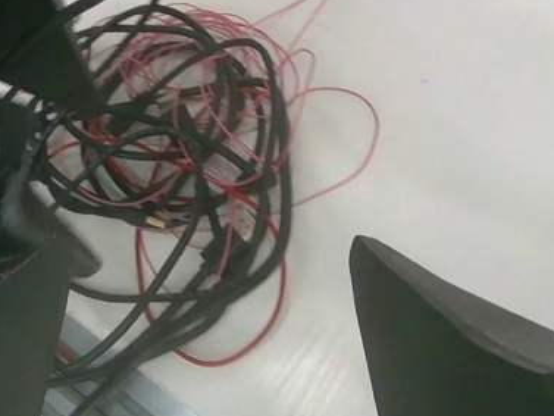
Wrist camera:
camera-to-spot at pixel x=390, y=19 distance (centimeters)	41.4
the spot at pixel x=443, y=74 z distance from camera (centimeters)	39.4
distance camera to the spot at pixel x=193, y=385 (centimeters)	34.3
the spot at pixel x=218, y=352 distance from viewpoint (centimeters)	34.8
distance camera to the spot at pixel x=268, y=150 (centimeters)	36.2
